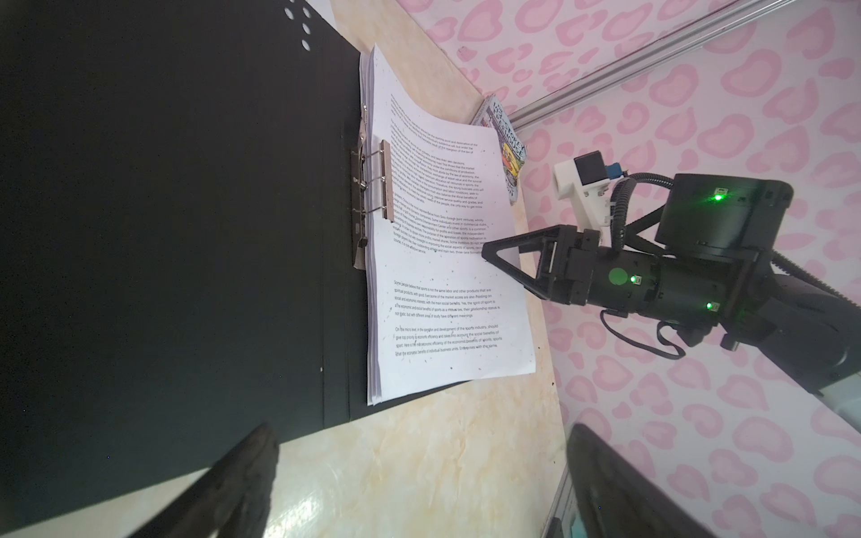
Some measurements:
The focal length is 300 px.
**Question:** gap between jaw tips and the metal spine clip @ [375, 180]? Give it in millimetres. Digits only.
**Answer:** 203

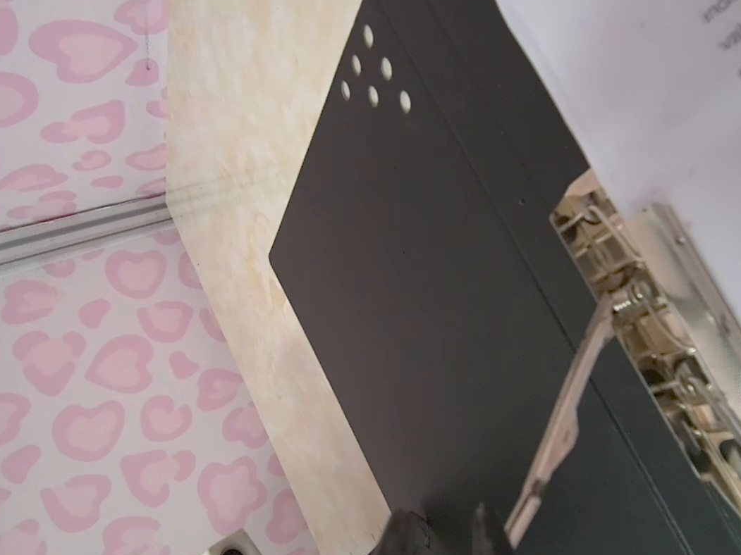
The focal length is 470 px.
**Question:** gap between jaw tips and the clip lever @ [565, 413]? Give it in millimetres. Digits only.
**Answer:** 86

